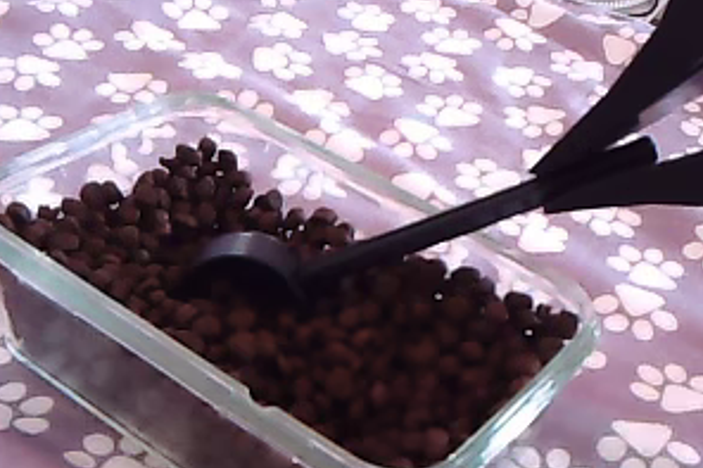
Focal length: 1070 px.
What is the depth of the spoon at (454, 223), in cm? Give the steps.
True span ≈ 13.6 cm
Edges: (184, 285), (608, 188)
Span in the image = √((608 - 184)² + (285 - 188)²) = 435 px
Distance = focal length × true span / span in the image = 1070 × 13.6 / 435 = 33.5 cm
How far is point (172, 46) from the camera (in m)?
0.554
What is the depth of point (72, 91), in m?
0.508
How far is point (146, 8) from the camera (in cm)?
58.1
